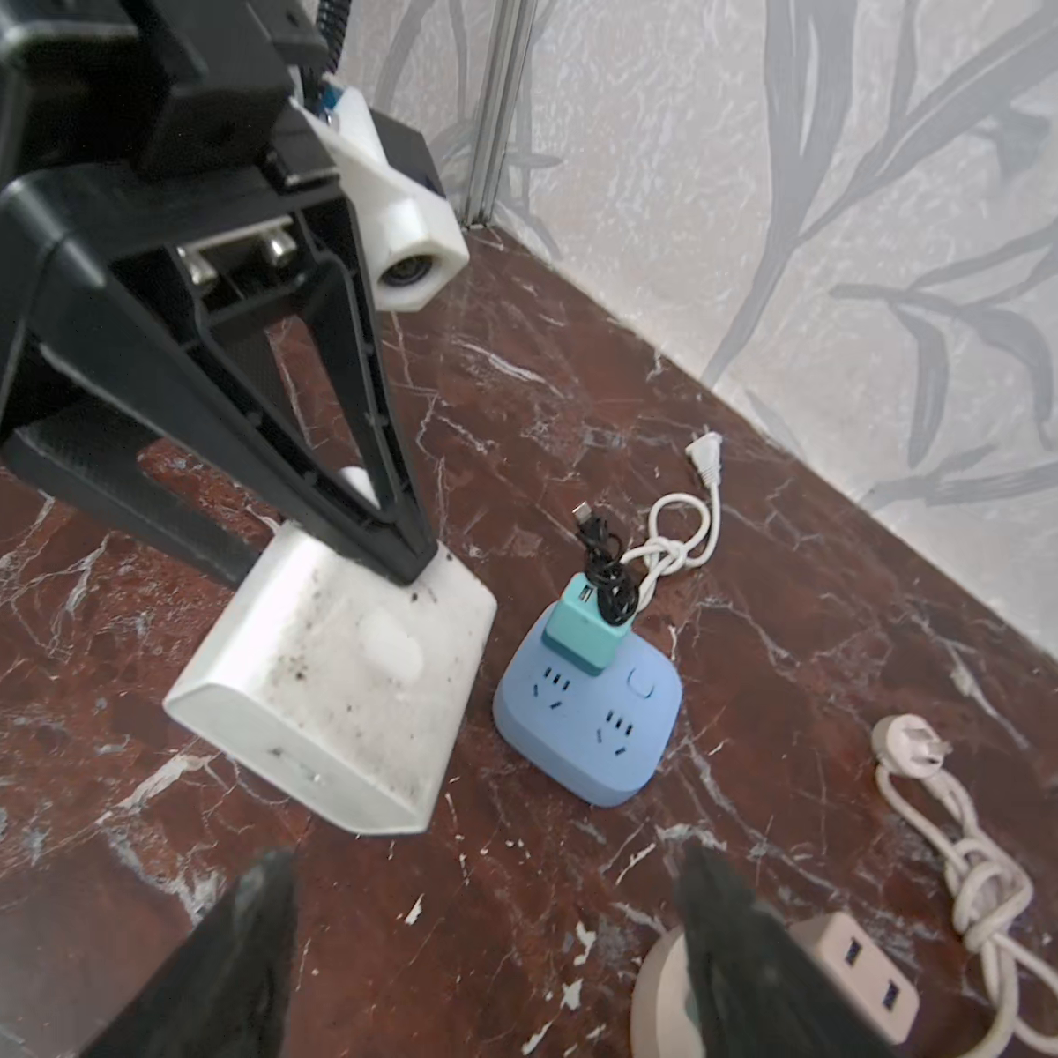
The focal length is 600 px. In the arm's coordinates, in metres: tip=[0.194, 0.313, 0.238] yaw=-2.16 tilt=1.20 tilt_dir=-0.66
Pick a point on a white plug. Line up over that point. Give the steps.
White plug: at (342, 697)
Where the gripper would land: (381, 1023)
Error right in the image ≈ -0.024 m
Error up in the image ≈ 0.029 m
Image right, in the arm's axes = (cos(yaw), sin(yaw)) = (cos(-2.16), sin(-2.16)) = (-0.556, -0.831)
Image up, in the arm's axes = (-sin(yaw), cos(yaw)) = (0.831, -0.556)
Move = error right * image right + error up * image up = -0.024 * (-0.556, -0.831) + 0.029 * (0.831, -0.556) = (0.037, 0.004) m
Goal = tip + move = (0.194, 0.313) + (0.037, 0.004) = (0.231, 0.317) m
Length of the move = sqrt(0.037^2 + 0.004^2) = 0.037 m
Lined up before moving (within 0.02 m)? 0.037 >= 0.02, so no
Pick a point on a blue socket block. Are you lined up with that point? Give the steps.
Blue socket block: at (600, 724)
Where the gripper would land: (381, 1023)
Error right in the image ≈ 0.109 m
Error up in the image ≈ 0.126 m
Image right, in the arm's axes = (cos(yaw), sin(yaw)) = (cos(-2.16), sin(-2.16)) = (-0.556, -0.831)
Image up, in the arm's axes = (-sin(yaw), cos(yaw)) = (0.831, -0.556)
Move = error right * image right + error up * image up = 0.109 * (-0.556, -0.831) + 0.126 * (0.831, -0.556) = (0.044, -0.161) m
Goal = tip + move = (0.194, 0.313) + (0.044, -0.161) = (0.238, 0.152) m
Length of the move = sqrt(0.044^2 + (-0.161)^2) = 0.167 m
Lined up (within 0.02 m)? 0.167 >= 0.02, so no
